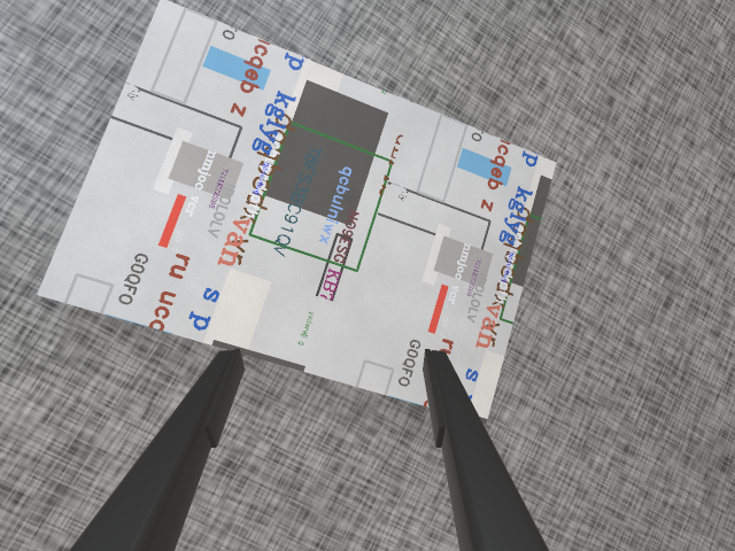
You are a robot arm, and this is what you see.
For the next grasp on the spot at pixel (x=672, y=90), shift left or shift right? Right
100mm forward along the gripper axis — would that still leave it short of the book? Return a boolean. False
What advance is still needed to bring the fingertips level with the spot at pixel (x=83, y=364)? Around 34mm
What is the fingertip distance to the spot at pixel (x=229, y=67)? Around 151mm
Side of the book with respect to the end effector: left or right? Left
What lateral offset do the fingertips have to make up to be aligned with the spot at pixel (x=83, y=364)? Left 126mm
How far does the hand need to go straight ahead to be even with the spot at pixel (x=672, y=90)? Around 183mm
